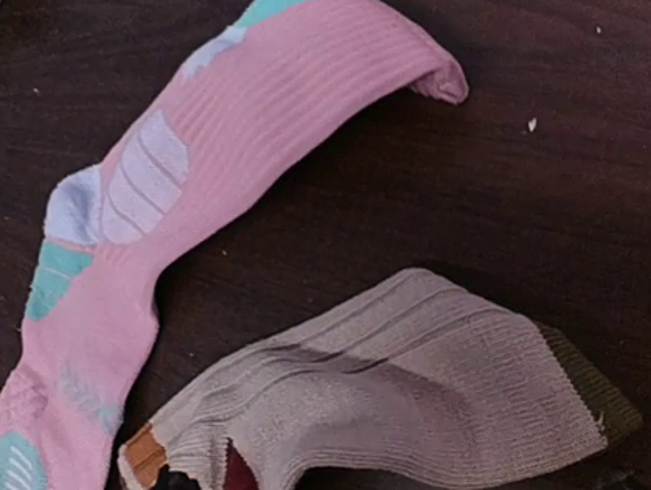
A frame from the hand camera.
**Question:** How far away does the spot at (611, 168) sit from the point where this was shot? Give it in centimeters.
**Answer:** 16.7 cm

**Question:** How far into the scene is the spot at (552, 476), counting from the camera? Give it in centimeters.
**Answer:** 14.8 cm

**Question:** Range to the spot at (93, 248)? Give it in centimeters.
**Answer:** 23.1 cm

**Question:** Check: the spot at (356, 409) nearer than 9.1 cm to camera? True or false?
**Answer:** False

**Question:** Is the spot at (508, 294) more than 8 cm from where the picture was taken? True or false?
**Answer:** True

